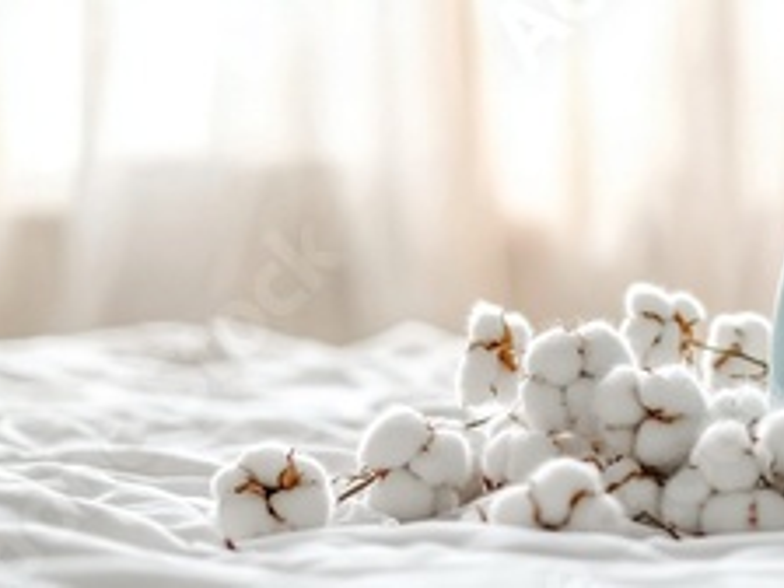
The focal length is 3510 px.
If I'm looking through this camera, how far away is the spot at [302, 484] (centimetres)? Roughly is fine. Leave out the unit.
200

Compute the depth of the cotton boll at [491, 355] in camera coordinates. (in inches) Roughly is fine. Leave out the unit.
85

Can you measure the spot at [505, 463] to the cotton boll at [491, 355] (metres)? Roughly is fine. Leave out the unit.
0.11

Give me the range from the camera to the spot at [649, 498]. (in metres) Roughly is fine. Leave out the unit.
2.01

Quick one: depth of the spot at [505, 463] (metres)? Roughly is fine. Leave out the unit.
2.07

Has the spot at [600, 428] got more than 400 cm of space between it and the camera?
No

